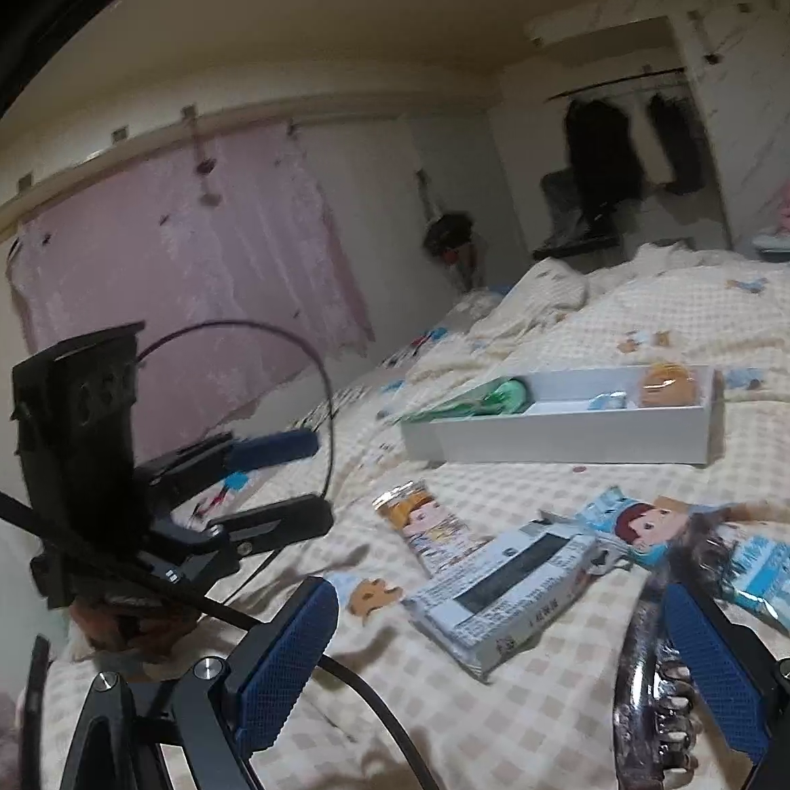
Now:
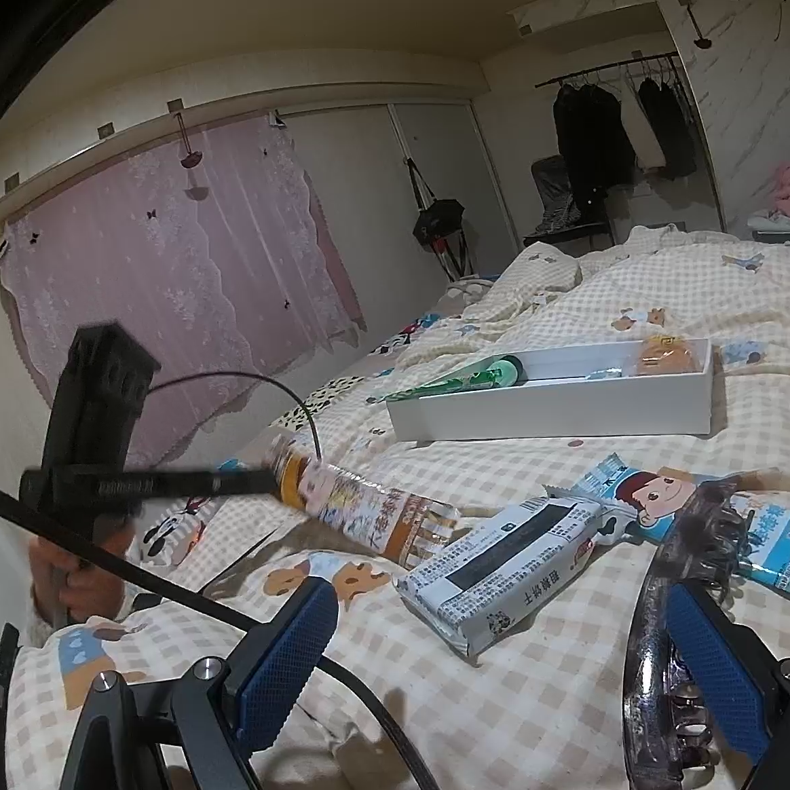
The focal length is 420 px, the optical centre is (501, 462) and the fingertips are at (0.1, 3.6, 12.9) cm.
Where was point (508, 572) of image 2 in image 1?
[514, 599]
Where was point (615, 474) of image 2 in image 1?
[614, 504]
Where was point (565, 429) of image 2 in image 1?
[570, 455]
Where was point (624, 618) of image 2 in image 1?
[617, 638]
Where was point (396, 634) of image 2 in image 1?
[412, 650]
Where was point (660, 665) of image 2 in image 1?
[646, 679]
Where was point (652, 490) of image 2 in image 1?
[648, 520]
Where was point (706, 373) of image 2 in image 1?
[706, 403]
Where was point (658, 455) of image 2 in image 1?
[656, 484]
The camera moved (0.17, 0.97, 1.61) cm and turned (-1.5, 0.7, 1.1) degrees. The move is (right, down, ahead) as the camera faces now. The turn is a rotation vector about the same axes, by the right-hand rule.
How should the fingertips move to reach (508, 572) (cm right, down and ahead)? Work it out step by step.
Same point in image 1: (514, 599)
Lens distortion: too large to triangulate
Estimated depth ≈ 15.1 cm
Right of the camera = (x − centre x) × depth / focal length = (508 − 501) × 15.1 / 420 = 0.3 cm
Down from the camera = (y − centre y) × depth / focal length = (572 − 462) × 15.1 / 420 = 4.0 cm
Offset = (right, down, depth) − fingertips = (0.3, 4.0, 15.1) − (0.1, 3.6, 12.9) = (0.2, 0.4, 2.2) cm
Between the fingers? no
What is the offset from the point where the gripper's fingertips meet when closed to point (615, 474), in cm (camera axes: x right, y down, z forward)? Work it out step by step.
Same point in image 1: (614, 504)
Lens distortion: too large to triangulate
Estimated depth ≈ 20.9 cm
Right of the camera = (x − centre x) × depth / focal length = (615 − 501) × 20.9 / 420 = 5.7 cm
Down from the camera = (y − centre y) × depth / focal length = (474 − 462) × 20.9 / 420 = 0.6 cm
Offset = (right, down, depth) − fingertips = (5.7, 0.6, 20.9) − (0.1, 3.6, 12.9) = (5.6, -3.0, 8.0) cm
Between the fingers? no
